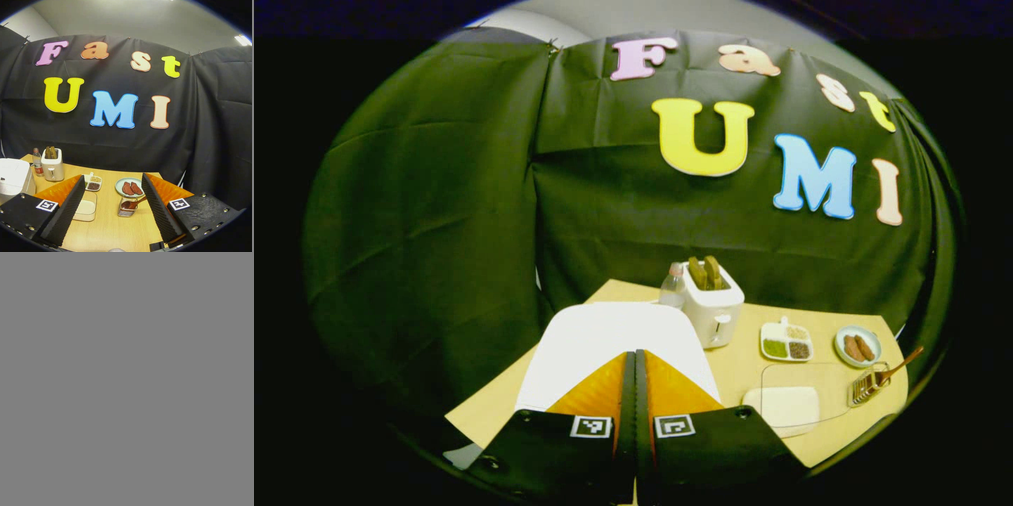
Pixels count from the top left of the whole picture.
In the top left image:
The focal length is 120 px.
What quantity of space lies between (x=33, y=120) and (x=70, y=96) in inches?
14.94

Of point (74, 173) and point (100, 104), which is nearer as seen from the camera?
point (74, 173)

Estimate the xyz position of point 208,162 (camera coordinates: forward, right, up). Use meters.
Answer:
(0.717, 0.684, -0.329)

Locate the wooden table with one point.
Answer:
(112, 232)

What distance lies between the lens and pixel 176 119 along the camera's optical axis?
0.958m

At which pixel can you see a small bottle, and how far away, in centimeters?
[37, 163], 48.3 centimeters

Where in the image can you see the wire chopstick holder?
(127, 212)

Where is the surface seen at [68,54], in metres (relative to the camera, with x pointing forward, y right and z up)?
(0.694, -0.445, 0.674)

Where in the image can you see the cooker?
[6,177]

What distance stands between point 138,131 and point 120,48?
824 millimetres

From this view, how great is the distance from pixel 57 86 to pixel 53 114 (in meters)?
0.248

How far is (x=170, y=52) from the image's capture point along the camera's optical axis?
902 mm

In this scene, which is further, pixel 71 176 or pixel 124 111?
pixel 124 111

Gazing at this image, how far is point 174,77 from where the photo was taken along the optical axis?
924 millimetres

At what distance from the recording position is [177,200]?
0.067m

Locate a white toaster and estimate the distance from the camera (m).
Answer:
[52, 165], 0.483 m

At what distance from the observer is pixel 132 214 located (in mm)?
365

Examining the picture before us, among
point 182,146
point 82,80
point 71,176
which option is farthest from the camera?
point 182,146

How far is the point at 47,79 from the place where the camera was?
2.237 feet

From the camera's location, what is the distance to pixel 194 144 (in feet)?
2.984

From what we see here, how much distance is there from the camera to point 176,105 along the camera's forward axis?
0.946 m

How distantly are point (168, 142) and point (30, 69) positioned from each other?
1414mm
